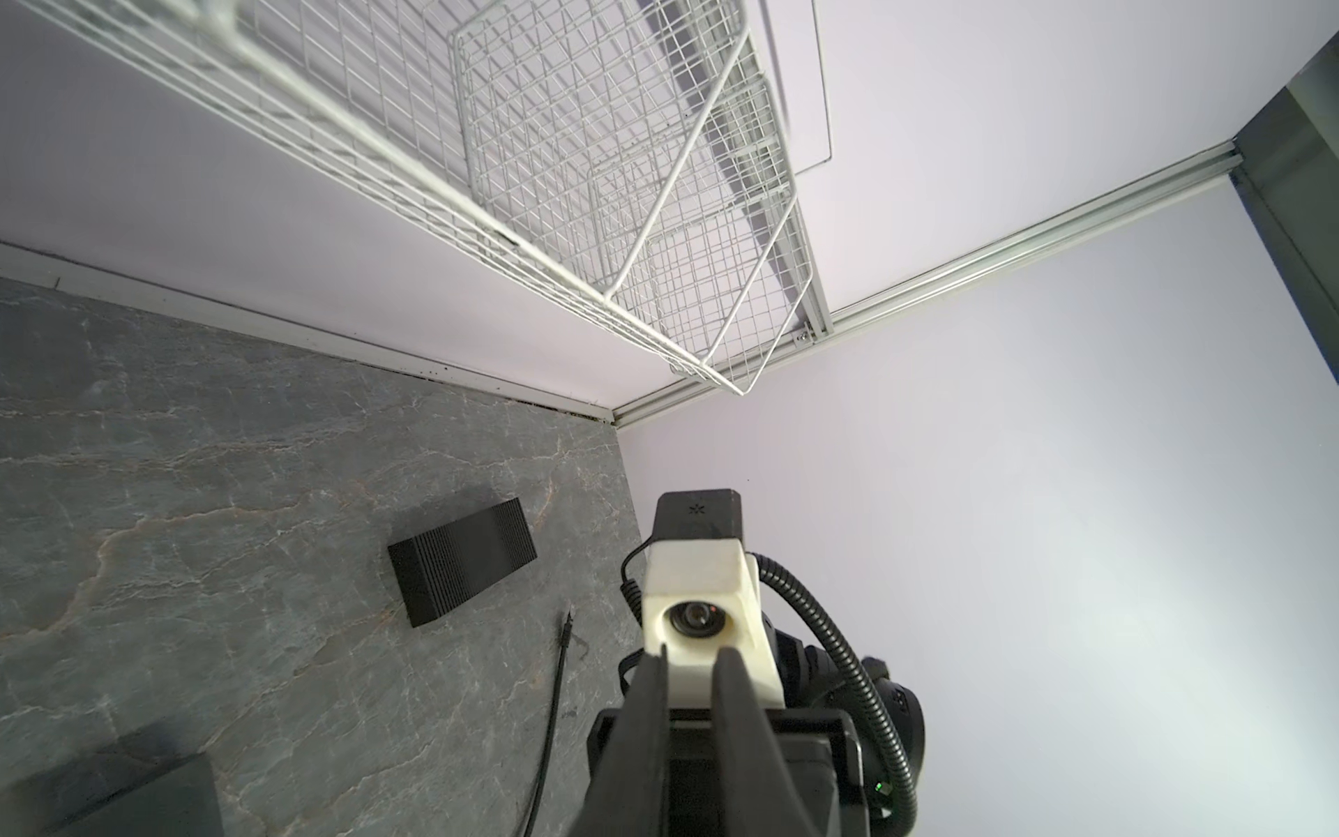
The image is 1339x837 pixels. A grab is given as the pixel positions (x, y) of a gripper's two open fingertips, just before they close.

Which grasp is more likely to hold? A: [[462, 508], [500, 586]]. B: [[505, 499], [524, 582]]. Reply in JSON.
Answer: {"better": "A", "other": "off_balance"}

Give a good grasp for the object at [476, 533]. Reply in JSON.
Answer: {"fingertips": [[451, 509], [481, 601]]}

